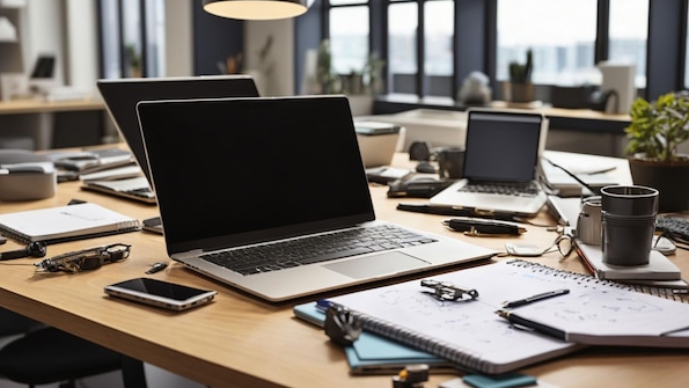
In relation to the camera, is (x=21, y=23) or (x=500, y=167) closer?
(x=500, y=167)

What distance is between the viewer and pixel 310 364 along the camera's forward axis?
110cm

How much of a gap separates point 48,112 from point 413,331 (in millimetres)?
6331

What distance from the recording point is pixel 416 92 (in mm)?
6445

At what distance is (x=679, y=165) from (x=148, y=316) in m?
1.40

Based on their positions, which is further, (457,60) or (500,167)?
(457,60)

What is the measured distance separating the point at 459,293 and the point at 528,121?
1188 millimetres

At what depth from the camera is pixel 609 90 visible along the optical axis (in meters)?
4.81

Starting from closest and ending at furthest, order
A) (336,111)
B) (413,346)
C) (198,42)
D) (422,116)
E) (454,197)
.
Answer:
(413,346) < (336,111) < (454,197) < (422,116) < (198,42)

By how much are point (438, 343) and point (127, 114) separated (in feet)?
4.21

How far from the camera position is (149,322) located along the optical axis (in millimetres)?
1274

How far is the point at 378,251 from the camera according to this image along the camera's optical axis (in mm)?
1597

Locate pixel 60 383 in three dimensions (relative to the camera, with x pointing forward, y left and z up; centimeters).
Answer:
(291, 96, -64)

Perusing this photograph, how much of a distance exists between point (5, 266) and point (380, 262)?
0.71 m

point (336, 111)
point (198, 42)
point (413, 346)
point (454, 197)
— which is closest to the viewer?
point (413, 346)

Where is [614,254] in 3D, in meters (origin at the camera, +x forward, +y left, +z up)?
(1.48, -0.46, -0.10)

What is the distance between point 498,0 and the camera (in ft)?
19.1

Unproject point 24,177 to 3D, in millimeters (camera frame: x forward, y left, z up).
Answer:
(2336, 870, 44)

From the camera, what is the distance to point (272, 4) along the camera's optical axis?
257 cm

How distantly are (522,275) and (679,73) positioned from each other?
3.84 meters

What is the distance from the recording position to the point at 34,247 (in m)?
1.69

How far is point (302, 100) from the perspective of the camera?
5.90ft
